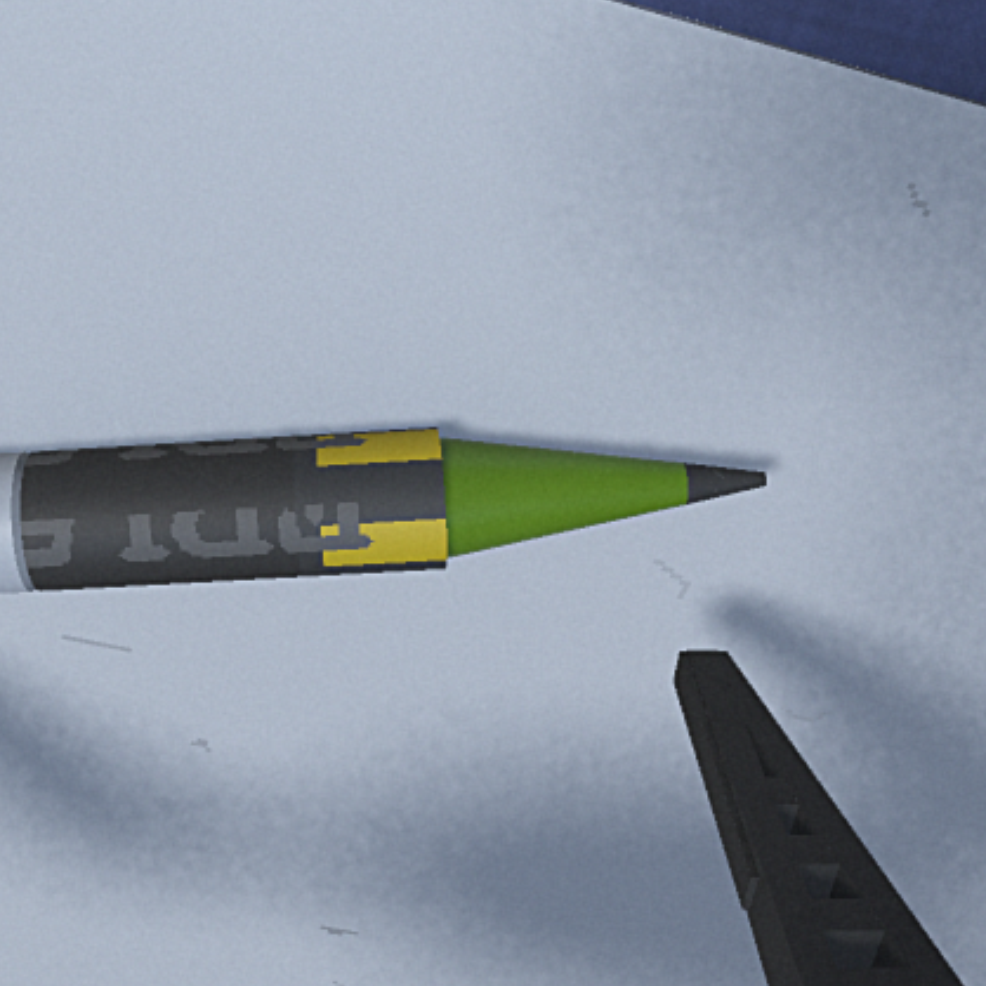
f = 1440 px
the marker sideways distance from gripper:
0.01 meters to the right
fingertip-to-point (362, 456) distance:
0.03 meters
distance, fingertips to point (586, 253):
0.06 meters
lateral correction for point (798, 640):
right
